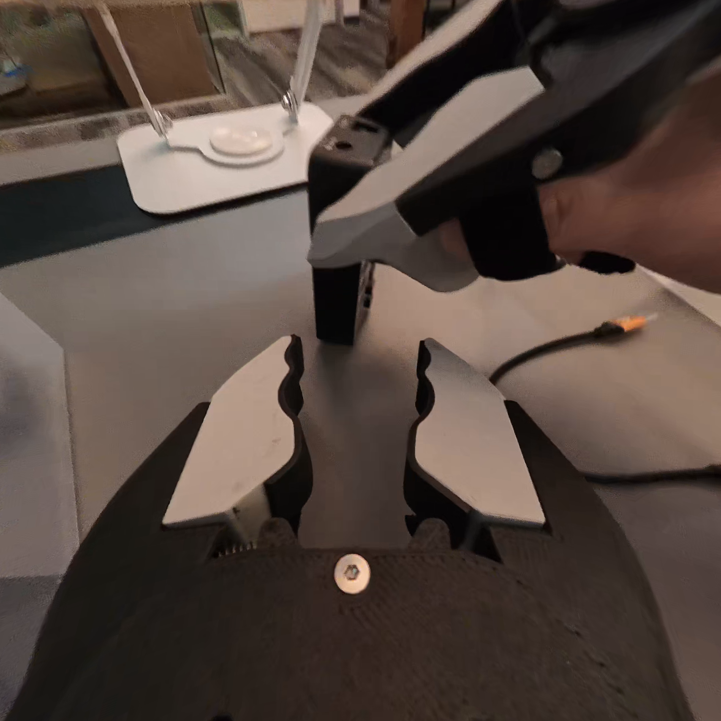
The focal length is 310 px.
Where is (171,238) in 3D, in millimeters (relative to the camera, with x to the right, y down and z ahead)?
(-153, -98, 247)

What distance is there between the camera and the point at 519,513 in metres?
0.062

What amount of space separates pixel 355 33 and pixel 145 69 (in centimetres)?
211.8

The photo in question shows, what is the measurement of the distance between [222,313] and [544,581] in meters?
0.214

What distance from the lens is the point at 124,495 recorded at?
6.6cm

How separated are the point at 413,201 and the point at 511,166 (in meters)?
0.025

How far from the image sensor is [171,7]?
1.668 metres

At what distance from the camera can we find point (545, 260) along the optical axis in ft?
0.313

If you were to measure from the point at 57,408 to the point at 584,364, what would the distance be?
31.1 cm

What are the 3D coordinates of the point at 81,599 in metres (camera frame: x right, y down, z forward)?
(-0.046, 0.039, 0.050)

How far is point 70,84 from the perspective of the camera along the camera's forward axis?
1748 millimetres

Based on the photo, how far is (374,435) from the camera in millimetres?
170

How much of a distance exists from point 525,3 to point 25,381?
0.247 meters

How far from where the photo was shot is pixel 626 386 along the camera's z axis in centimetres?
19.3

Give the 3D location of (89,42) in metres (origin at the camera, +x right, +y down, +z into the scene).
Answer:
(-1.772, -2.073, 2.004)

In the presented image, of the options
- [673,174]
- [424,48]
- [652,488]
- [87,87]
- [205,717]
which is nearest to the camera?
[205,717]

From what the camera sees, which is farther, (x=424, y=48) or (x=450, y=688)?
(x=424, y=48)

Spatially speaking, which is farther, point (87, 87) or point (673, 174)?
point (87, 87)

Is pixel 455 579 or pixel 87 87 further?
pixel 87 87

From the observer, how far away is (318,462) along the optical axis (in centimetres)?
16.1

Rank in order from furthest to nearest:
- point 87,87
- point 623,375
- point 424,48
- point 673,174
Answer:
point 87,87, point 623,375, point 424,48, point 673,174

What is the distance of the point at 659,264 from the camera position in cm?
9.2

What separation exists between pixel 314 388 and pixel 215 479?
11.5 centimetres
